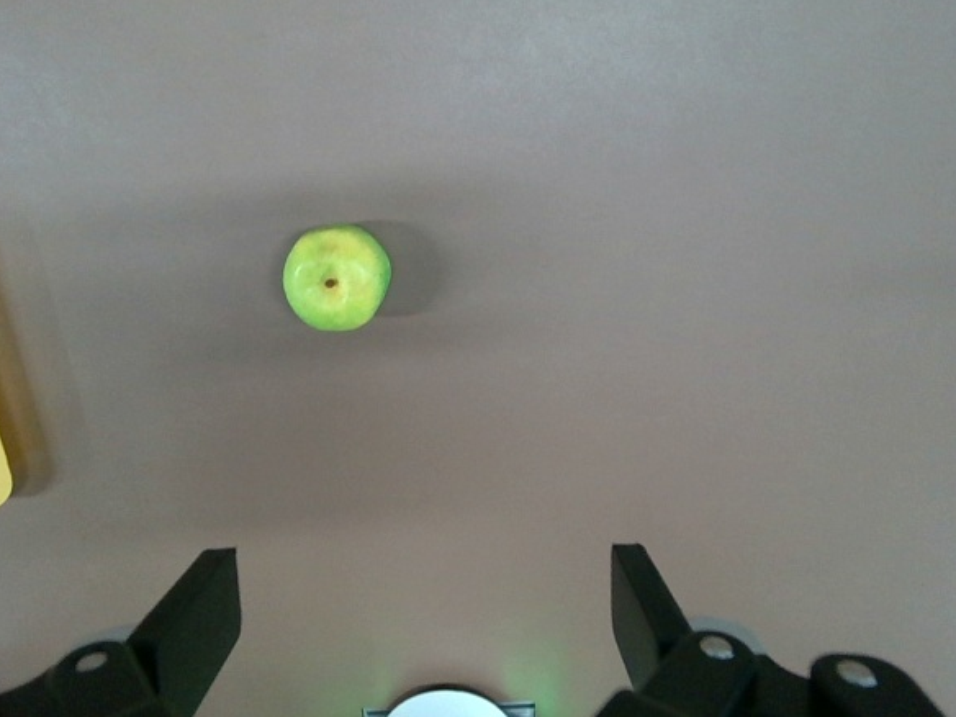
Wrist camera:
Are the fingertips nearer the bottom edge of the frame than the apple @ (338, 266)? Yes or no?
Yes.

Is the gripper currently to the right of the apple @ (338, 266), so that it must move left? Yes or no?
Yes.

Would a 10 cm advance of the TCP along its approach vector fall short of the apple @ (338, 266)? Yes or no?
Yes.

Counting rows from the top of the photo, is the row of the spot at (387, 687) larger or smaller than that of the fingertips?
Larger.

